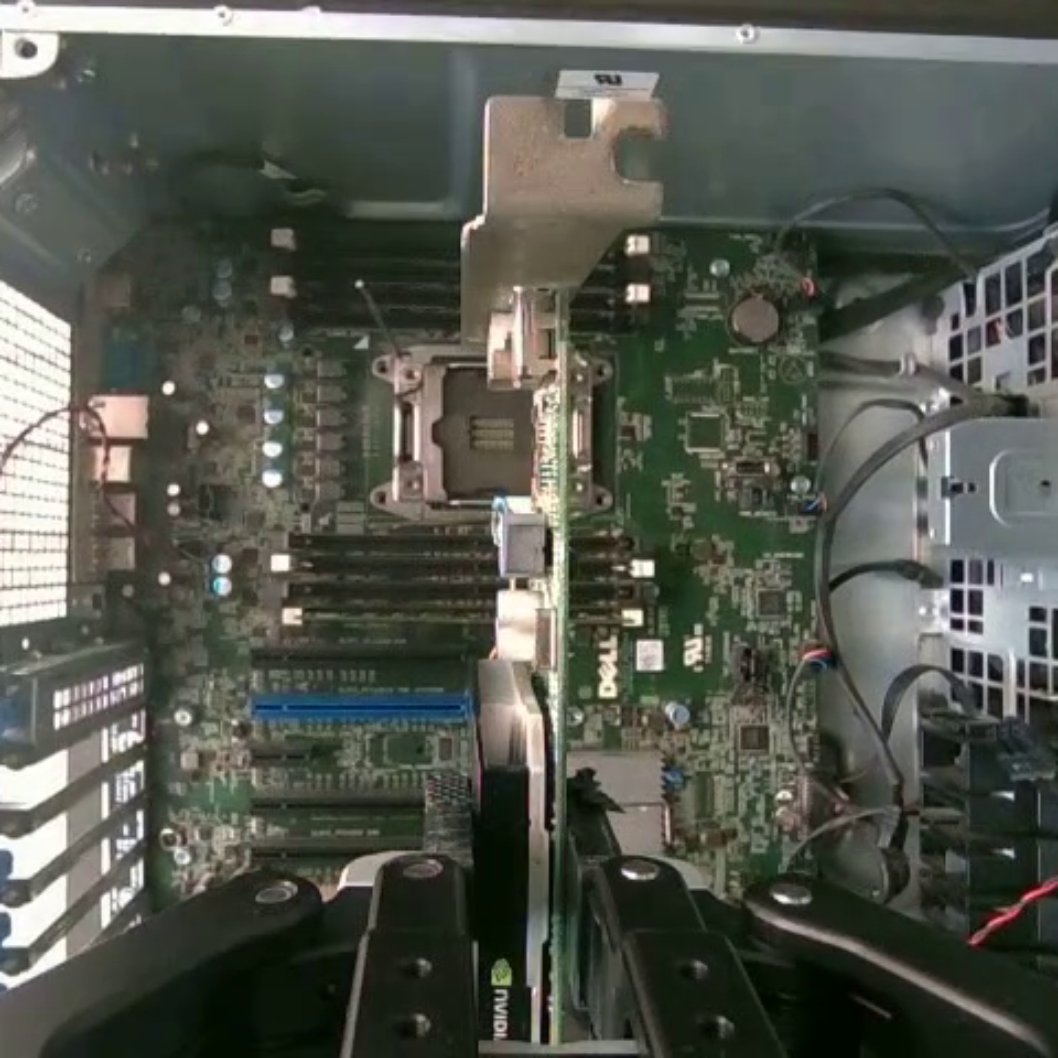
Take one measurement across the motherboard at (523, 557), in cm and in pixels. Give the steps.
Actual size ≈ 29.7 cm
Endpoints: (101, 564), (809, 553)
Size in the image = sqrt((809 - 101)^2 + (564 - 553)^2) = 708 px
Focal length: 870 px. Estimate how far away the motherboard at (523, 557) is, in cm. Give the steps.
Depth = focal length * actual size / size in the image = 870 * 29.7 / 708 = 36.5 cm
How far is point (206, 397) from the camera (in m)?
0.368
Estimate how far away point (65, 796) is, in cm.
28.1
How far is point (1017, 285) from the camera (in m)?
0.341
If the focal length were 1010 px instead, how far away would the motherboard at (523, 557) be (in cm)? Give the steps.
Depth = focal length * actual size / size in the image = 1010 * 29.7 / 708 = 42.4 cm
